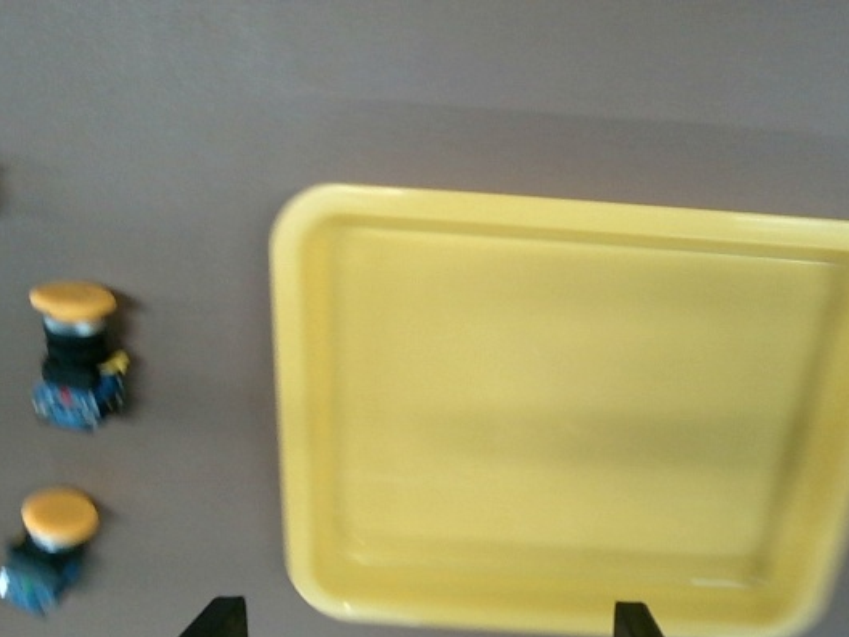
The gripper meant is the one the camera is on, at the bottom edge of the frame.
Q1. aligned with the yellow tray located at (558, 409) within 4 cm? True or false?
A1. False.

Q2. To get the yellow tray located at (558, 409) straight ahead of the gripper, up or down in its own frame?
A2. Up.

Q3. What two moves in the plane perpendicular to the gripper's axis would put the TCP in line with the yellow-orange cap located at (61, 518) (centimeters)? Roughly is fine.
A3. Left: 24 cm, then down: 5 cm.

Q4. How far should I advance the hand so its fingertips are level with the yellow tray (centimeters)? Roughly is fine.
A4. About 21 cm.

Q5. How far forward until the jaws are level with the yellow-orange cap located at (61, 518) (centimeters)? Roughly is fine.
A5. About 22 cm.

